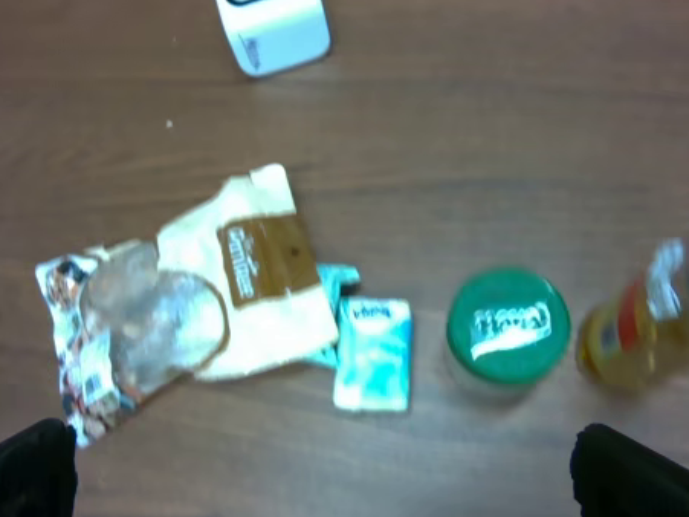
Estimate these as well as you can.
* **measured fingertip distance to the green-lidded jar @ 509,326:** 200 millimeters
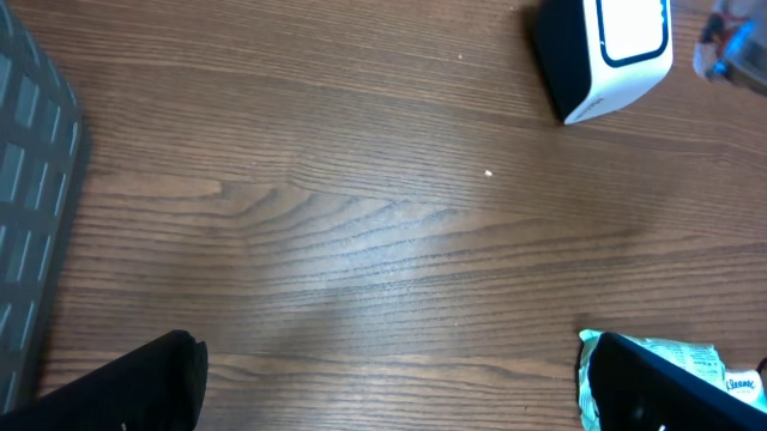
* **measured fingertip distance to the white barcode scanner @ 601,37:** 320 millimeters
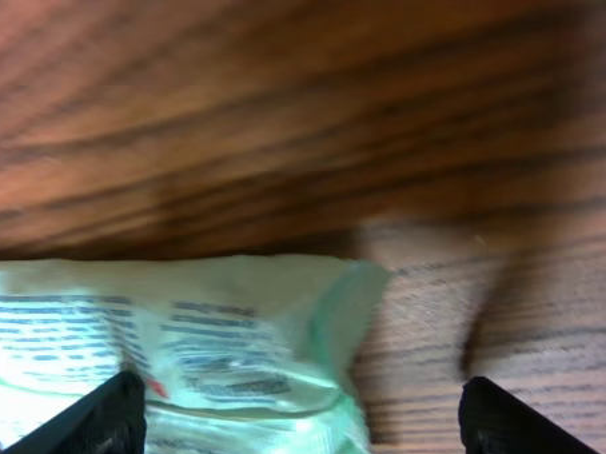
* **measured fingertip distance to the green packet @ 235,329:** 27 millimeters
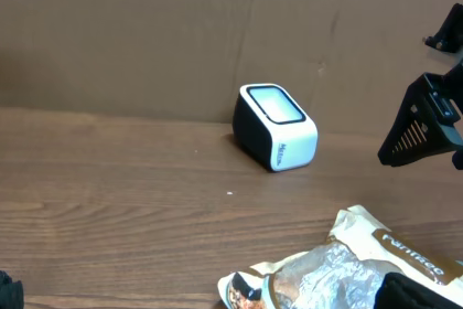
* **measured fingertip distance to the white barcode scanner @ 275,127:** 426 millimeters
